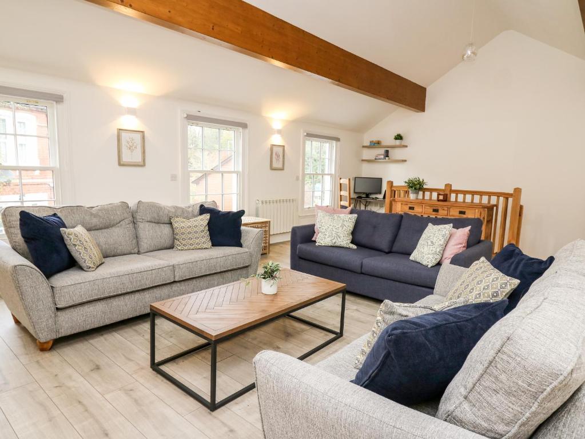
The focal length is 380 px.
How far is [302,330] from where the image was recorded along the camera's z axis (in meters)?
3.04

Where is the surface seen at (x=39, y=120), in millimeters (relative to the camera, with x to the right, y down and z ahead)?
(-2672, -1041, 3973)

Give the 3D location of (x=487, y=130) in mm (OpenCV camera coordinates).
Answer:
(3386, -1554, 6539)

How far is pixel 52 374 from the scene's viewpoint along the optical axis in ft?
7.54

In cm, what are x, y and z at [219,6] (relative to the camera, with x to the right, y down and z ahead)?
(-64, -186, 329)

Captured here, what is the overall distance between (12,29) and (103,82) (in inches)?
39.1

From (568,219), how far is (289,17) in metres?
5.17

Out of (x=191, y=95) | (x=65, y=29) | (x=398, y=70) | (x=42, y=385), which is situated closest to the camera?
(x=42, y=385)

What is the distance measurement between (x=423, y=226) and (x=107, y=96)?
378cm

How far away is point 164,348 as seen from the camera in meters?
2.67

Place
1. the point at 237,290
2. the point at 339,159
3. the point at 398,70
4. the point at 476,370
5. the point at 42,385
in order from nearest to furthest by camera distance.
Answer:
the point at 476,370
the point at 42,385
the point at 237,290
the point at 398,70
the point at 339,159

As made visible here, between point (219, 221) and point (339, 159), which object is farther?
point (339, 159)

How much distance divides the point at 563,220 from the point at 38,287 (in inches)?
269

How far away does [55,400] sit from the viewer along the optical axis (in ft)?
6.74

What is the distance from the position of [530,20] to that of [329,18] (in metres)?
3.13

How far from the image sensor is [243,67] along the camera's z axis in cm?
480

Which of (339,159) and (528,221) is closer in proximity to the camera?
(528,221)

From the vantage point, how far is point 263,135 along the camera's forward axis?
613cm

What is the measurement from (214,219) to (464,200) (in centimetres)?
344

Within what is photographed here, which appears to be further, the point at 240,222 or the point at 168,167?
the point at 168,167

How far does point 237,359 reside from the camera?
2559 millimetres

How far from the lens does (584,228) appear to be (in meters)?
5.71

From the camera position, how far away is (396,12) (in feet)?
14.6
